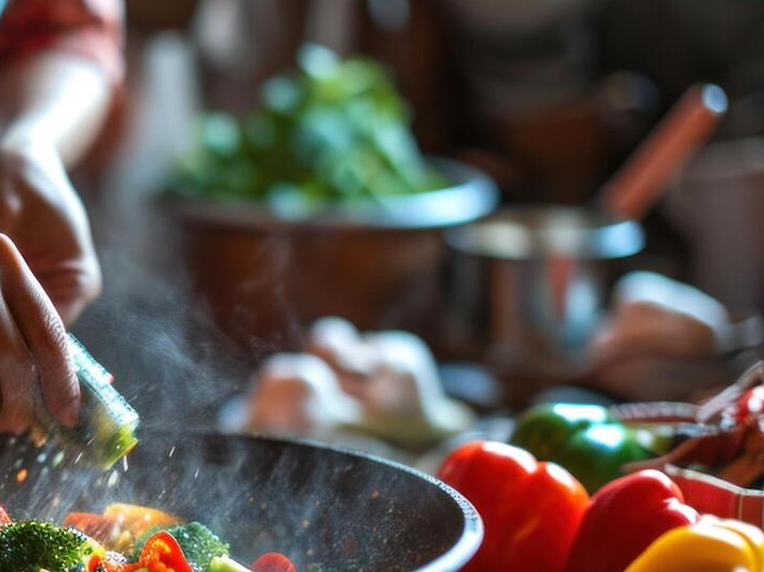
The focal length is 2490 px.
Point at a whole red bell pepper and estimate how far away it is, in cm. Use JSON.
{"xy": [517, 517], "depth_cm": 110.3}
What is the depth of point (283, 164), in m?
2.148
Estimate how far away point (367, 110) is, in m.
2.203
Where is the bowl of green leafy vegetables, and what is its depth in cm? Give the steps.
Position in the image: (317, 207)
Edges: (183, 245), (480, 173)
Span in pixels = sqrt((480 - 183)^2 + (245 - 173)^2) = 306 px
Actual span ≈ 25.4 cm
Depth = focal length * actual span / span in pixels = 2490 * 25.4 / 306 = 206.7 cm
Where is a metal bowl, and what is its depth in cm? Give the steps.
Position in the image: (326, 258)
Edges: (191, 281), (494, 205)
Span in pixels = sqrt((494 - 191)^2 + (281 - 205)^2) = 312 px
Actual span ≈ 25.1 cm
Depth = focal length * actual span / span in pixels = 2490 * 25.1 / 312 = 200.3 cm
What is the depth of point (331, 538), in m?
1.039
